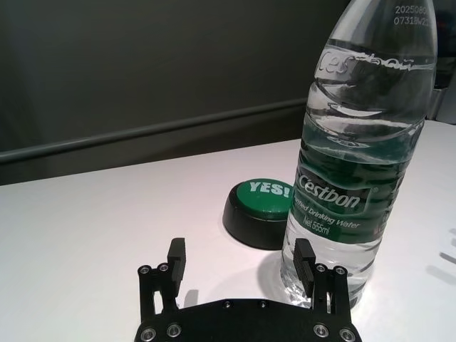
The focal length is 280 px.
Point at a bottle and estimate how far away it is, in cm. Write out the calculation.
Location: (356, 142)
Edges: (302, 137), (409, 163)
Span in the image = √((409 - 302)² + (163 - 137)²) = 110 px
Actual span ≈ 5.7 cm
Distance = focal length × actual span / span in the image = 280 × 5.7 / 110 = 14.5 cm
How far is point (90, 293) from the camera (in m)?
0.21
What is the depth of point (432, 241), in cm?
27.1
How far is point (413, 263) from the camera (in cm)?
24.4
